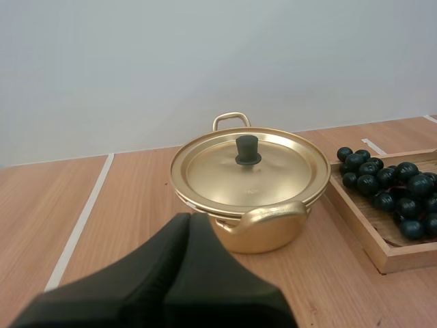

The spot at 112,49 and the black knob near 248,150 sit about 27.9 cm from each other.
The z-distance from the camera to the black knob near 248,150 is 27.3 cm.
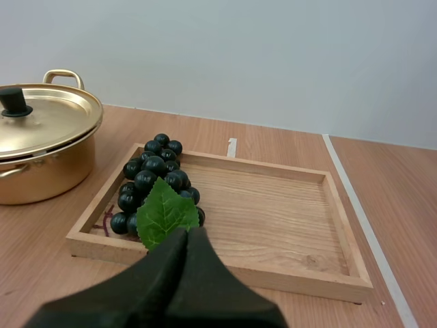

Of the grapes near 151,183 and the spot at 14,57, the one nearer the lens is the grapes near 151,183.
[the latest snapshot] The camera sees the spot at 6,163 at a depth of 22.7 cm.
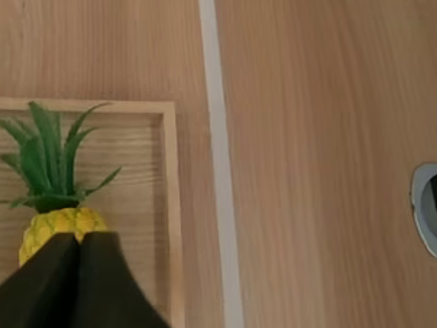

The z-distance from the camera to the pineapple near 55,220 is 29.3 cm.
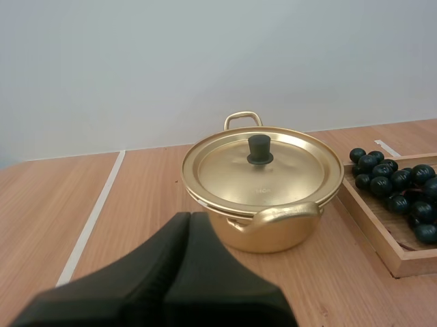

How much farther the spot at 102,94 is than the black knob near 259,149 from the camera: 16.6 cm.
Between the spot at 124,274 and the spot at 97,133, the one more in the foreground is the spot at 124,274.
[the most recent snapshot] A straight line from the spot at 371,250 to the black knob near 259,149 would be 15.2 cm long.
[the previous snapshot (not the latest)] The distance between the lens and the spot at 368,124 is 42.1 cm.
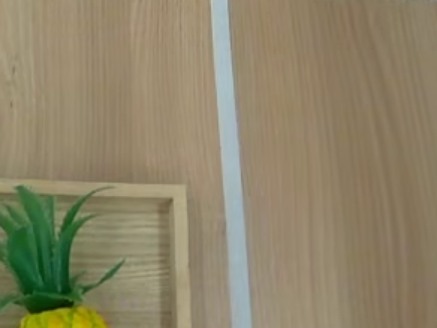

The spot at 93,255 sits 31.7 cm from the camera.
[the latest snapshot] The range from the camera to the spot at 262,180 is 36.9 cm.
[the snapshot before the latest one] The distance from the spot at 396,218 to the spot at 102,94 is 45.3 cm.
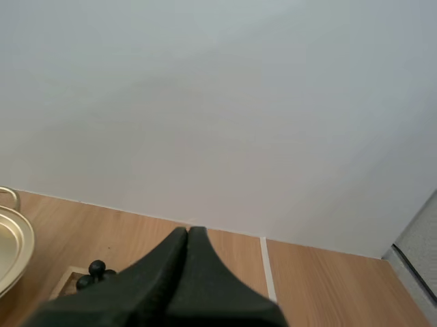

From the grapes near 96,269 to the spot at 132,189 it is 16.1 cm.
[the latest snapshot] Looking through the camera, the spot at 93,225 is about 44.6 cm away.
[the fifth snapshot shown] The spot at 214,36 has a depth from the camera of 39.5 cm.
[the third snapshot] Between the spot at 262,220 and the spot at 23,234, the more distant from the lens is the spot at 262,220.
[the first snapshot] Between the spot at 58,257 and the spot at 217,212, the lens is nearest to the spot at 217,212.
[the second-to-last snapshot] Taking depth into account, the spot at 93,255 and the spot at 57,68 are 12.2 cm apart.
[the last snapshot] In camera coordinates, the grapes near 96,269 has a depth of 33.4 cm.
